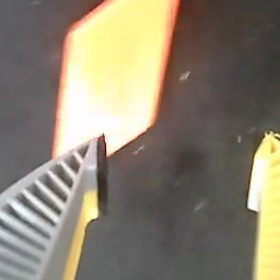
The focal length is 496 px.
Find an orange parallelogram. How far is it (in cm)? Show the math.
Position in the image: (118, 55)
Opposite edges: (64, 40), (168, 62)
Span in the image = sqrt((168 - 64)**2 + (62 - 40)**2) = 106 px
Actual span ~ 3.2 cm
Depth = focal length * actual span / span in the image = 496 * 3.2 / 106 = 15.0 cm
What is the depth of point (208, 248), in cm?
17.4
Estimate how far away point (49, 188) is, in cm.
10.8
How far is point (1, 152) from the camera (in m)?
0.17
